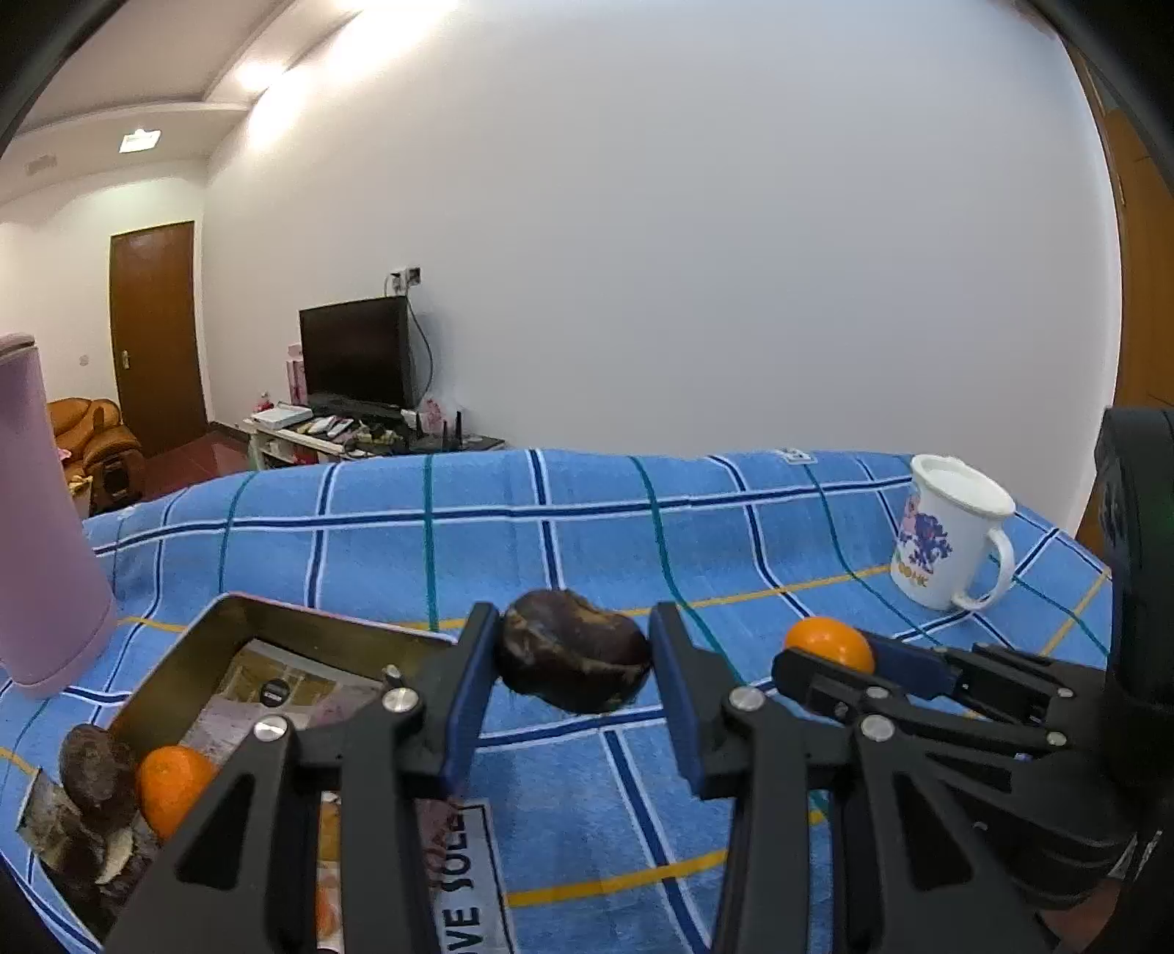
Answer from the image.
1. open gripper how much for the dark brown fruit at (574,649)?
3.8 centimeters
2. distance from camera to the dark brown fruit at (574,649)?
10.1 centimeters
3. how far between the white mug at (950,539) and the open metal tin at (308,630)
40.7 centimeters
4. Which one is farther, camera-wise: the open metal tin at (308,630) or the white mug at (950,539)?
The white mug
